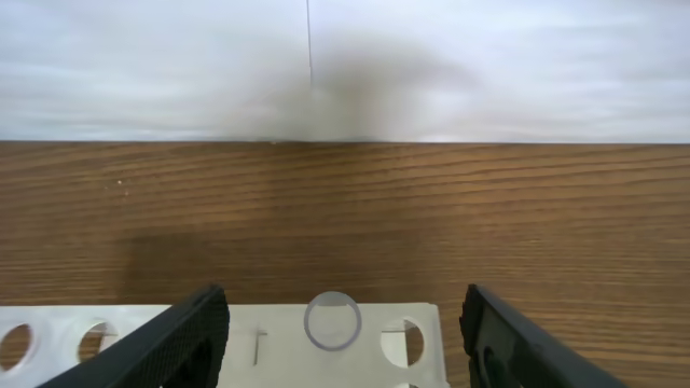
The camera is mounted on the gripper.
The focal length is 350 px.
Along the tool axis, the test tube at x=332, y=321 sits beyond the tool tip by 2.9 cm.
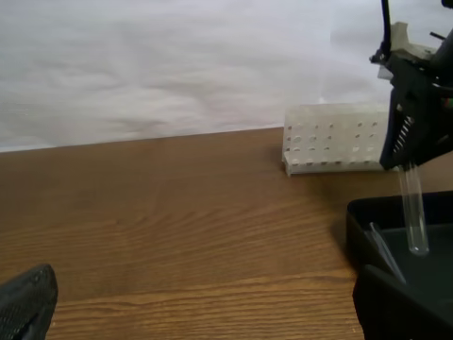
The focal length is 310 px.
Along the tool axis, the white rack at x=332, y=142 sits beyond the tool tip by 37.6 cm.
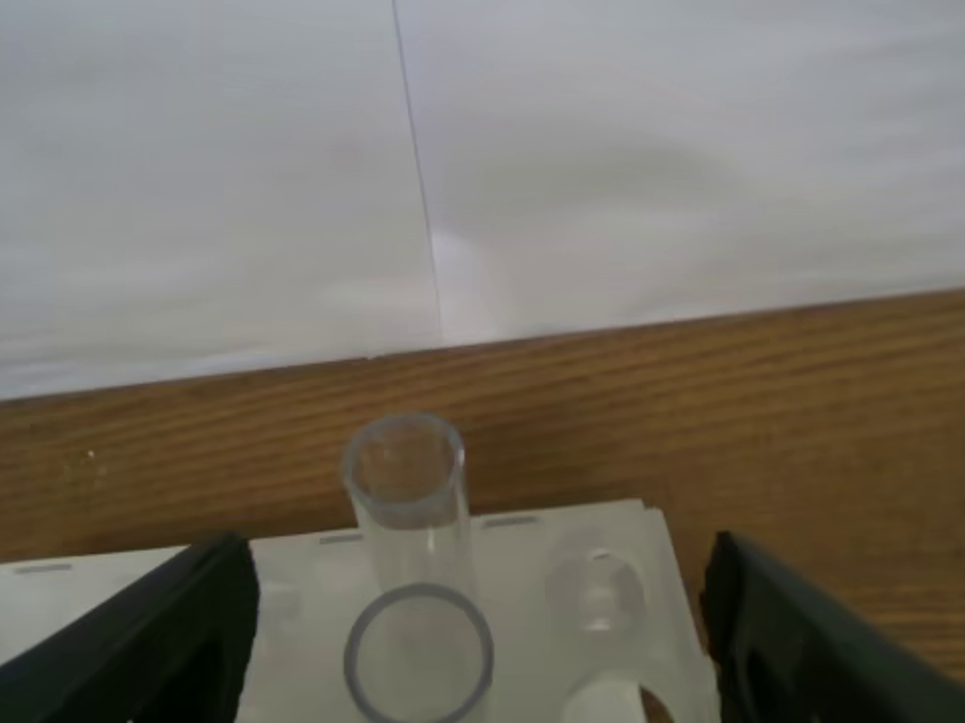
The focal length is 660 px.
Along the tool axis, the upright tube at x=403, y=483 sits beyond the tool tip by 11.2 cm.
